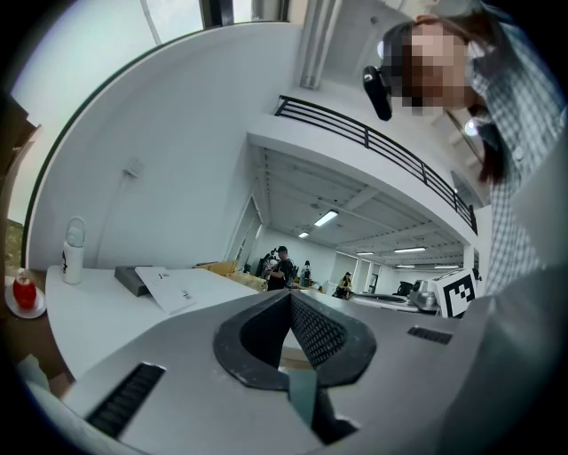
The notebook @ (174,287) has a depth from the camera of 0.5 meters.
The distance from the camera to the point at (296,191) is 3.1 meters.
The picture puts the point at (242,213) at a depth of 2.5 meters.
